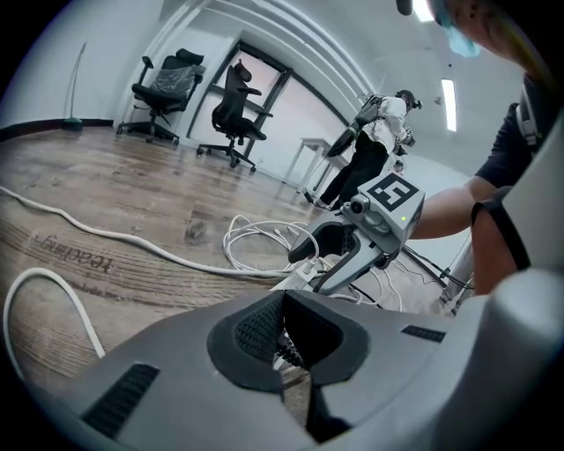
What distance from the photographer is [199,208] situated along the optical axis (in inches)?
12.77

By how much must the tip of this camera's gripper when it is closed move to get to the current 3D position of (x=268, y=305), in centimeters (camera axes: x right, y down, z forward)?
(-1.9, 0.4, -2.2)

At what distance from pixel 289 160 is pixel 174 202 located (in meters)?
2.446

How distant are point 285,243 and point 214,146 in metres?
1.446

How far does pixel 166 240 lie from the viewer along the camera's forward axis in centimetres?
18.6

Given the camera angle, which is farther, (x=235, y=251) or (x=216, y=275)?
(x=235, y=251)

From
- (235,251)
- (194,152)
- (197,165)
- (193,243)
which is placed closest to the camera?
(193,243)

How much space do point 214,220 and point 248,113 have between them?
225.7 cm

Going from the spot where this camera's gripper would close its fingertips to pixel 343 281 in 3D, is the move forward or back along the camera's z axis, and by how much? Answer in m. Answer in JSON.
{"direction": "forward", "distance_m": 0.037}

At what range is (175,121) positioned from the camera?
1.137 metres

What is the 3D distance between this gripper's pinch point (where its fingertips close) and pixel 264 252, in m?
0.192

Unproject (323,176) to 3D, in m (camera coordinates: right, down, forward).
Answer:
(0.899, -1.102, 2.817)

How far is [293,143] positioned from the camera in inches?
88.00

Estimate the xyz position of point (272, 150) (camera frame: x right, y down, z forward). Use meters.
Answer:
(-0.192, -1.335, 2.162)

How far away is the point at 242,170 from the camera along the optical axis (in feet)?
4.275

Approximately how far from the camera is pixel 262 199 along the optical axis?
2.227ft

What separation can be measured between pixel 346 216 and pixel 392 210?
70 millimetres

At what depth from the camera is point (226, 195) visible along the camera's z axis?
1.620ft

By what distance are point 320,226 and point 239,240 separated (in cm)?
18.1

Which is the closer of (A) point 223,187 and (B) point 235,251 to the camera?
(B) point 235,251

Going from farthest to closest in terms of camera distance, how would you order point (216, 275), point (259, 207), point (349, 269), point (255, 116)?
point (255, 116) > point (259, 207) > point (216, 275) > point (349, 269)

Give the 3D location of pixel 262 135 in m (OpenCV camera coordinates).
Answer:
(-0.242, -1.022, 1.324)

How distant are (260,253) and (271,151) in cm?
233.4

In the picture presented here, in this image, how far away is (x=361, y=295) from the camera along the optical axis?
0.294 m

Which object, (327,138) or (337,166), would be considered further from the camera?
(327,138)

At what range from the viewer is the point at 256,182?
1.031 m

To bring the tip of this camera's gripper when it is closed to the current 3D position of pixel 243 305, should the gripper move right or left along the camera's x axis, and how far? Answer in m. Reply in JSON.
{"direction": "left", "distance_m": 0.036}
